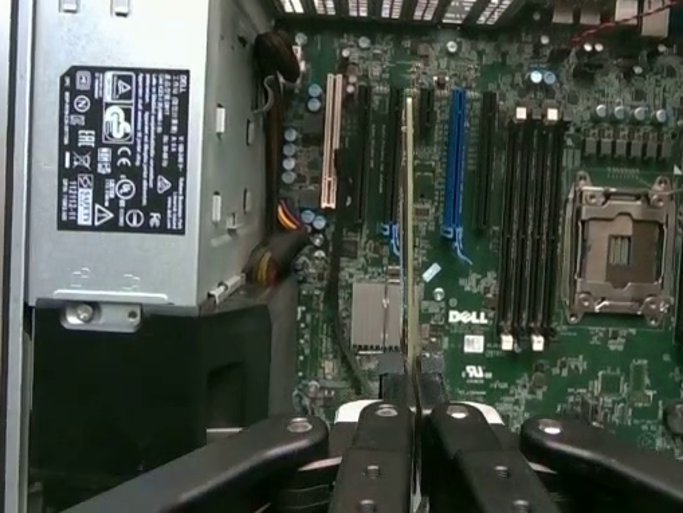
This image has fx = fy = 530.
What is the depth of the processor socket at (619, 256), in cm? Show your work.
Actual size: about 8.4 cm
Opposite edges: (619, 312), (621, 189)
Apparent size = sqrt((621 - 619)^2 + (312 - 189)^2) = 123 px
Distance from the camera = focal length * actual size / apparent size = 530 * 8.4 / 123 = 36.2 cm
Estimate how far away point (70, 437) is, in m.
0.21
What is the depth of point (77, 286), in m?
0.21
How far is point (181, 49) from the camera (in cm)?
20.6
